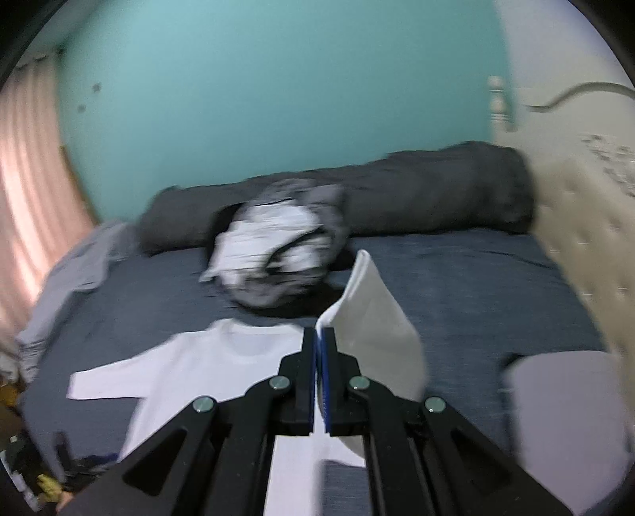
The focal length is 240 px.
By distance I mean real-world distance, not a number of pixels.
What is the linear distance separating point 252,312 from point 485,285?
0.616 meters

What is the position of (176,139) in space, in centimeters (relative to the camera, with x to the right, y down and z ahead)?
(-72.2, -68.3, 95.6)

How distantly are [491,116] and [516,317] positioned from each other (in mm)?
831

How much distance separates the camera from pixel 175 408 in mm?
407

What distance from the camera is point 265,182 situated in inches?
37.03

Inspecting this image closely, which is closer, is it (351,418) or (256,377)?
(351,418)

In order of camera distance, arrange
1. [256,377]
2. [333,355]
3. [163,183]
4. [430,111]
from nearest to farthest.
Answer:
[333,355], [256,377], [430,111], [163,183]

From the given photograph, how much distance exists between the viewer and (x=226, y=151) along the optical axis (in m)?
0.983

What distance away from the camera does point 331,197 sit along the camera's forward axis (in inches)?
29.83

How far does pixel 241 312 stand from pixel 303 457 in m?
0.417

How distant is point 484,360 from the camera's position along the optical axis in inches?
14.96

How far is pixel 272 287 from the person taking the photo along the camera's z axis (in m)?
0.624

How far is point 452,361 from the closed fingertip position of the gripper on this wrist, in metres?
0.403

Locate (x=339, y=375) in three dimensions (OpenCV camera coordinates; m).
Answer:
(0.008, 0.041, 0.091)

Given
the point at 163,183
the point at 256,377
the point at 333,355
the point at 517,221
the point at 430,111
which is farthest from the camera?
the point at 163,183

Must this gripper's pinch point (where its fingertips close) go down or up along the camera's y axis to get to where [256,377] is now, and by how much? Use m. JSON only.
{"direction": "down", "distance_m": 0.178}

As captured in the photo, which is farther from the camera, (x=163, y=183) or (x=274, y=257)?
(x=163, y=183)

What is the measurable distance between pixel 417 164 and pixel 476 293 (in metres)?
0.501

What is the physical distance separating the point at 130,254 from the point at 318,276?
116.6 centimetres

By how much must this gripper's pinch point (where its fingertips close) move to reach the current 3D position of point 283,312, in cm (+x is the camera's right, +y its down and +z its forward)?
(-8.7, 6.1, 47.0)

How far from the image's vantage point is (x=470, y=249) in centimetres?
64.1

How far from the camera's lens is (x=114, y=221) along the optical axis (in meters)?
1.263

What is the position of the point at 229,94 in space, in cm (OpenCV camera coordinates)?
(-39.2, -78.8, 81.3)

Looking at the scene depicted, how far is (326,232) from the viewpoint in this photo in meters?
0.711

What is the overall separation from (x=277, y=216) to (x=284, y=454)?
610 millimetres

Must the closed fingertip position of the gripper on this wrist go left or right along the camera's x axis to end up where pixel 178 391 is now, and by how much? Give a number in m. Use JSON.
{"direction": "left", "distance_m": 0.316}

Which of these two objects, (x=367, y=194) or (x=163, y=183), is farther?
(x=163, y=183)
